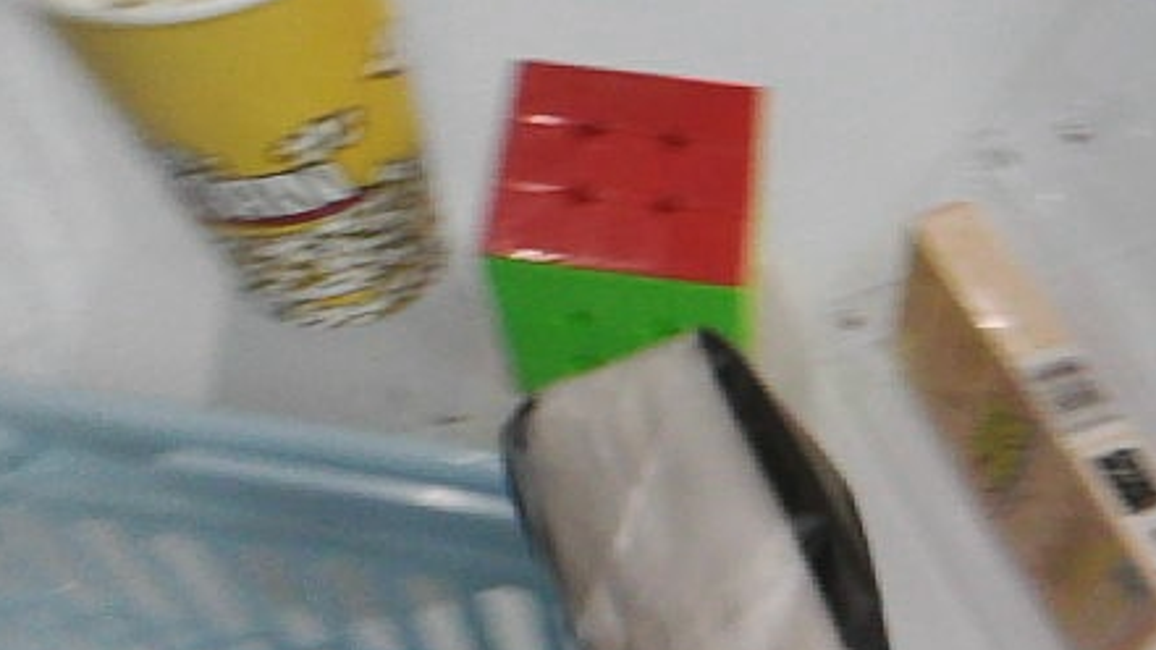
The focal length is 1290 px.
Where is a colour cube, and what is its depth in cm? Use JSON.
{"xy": [625, 216], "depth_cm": 30.4}
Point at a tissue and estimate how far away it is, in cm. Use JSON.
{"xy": [690, 604], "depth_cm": 9.4}
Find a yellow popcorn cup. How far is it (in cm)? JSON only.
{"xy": [229, 82], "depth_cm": 36.8}
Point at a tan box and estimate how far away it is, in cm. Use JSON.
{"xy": [1070, 478], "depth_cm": 39.7}
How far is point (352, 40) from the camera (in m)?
0.385
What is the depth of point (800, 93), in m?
0.576
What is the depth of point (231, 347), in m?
0.500
